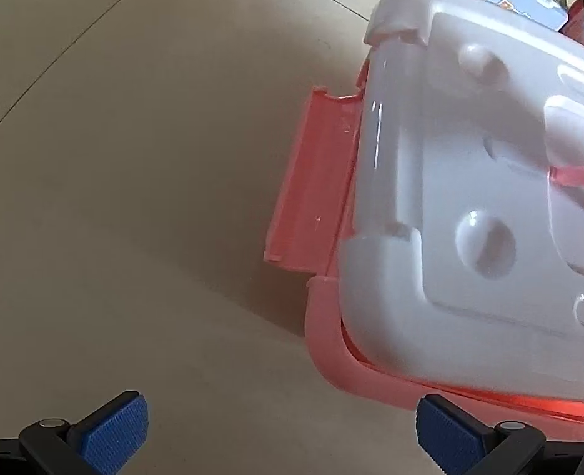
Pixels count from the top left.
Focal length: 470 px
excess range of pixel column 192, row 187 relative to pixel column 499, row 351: 16.9 centimeters
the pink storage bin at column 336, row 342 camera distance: 17.9 centimeters
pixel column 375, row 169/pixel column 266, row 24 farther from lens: Pixel column 266, row 24
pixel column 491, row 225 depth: 19.7 centimeters
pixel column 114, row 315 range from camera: 31.1 centimeters
